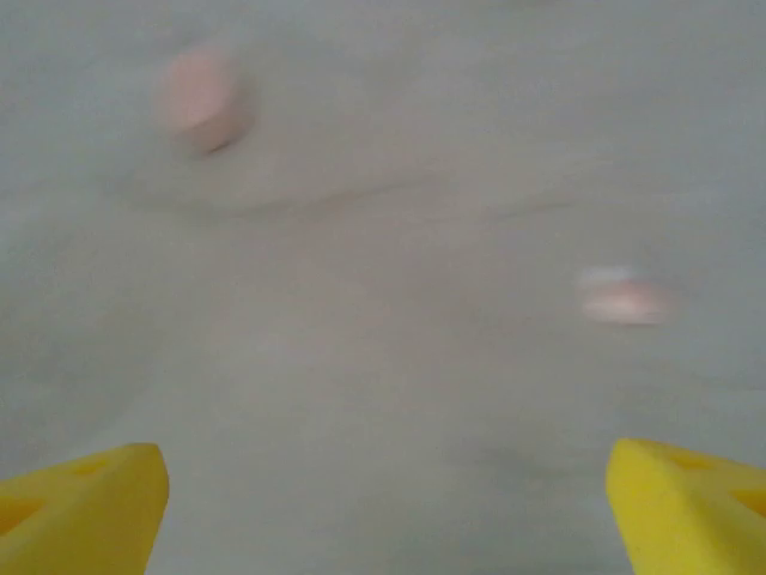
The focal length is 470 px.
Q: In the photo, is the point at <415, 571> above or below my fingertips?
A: Below
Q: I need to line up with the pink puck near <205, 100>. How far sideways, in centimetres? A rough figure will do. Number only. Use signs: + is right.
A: -9
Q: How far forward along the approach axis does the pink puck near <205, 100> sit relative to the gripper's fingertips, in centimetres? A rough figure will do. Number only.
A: 20
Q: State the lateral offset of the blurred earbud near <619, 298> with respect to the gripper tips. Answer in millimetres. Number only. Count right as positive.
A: 93
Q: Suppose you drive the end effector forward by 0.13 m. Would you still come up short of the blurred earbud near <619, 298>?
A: No
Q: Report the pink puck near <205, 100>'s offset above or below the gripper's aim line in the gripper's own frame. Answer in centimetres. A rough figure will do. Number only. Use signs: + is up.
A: 5
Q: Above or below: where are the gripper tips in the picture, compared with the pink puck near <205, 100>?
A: Below
